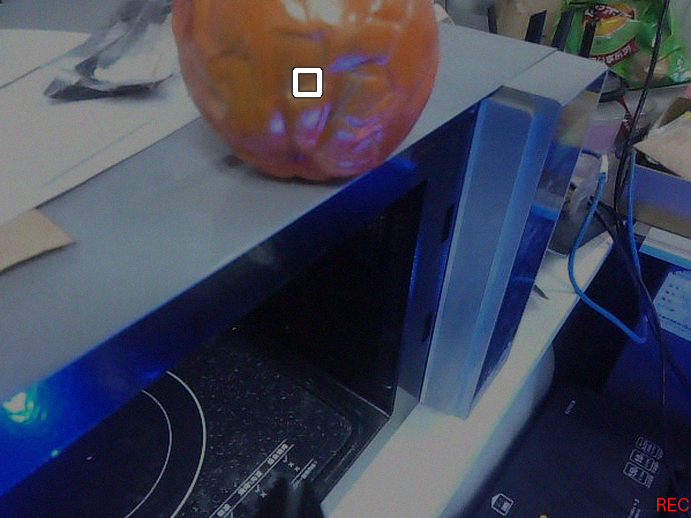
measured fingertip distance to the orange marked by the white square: 92 millimeters.
